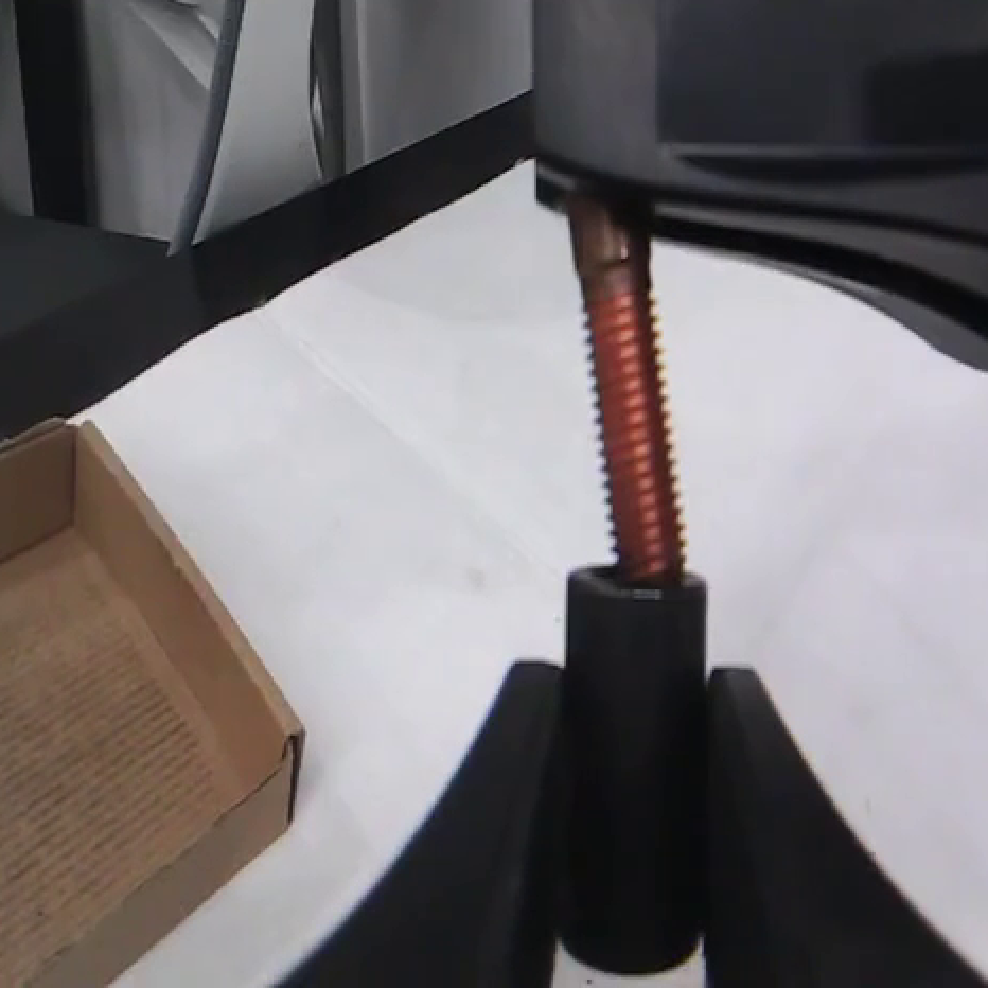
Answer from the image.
**Question:** Taking the cardboard box @ (124, 738) as the reference point, is the copper bolt to the right or to the left in the picture?
**Answer:** right

**Question:** To bring the cardboard box @ (124, 738) over to the copper bolt, does the robot need to move it down or up in the image?
**Answer:** up

**Question:** Quick one: is the copper bolt farther from the lens than the cardboard box @ (124, 738), or closer?
**Answer:** closer

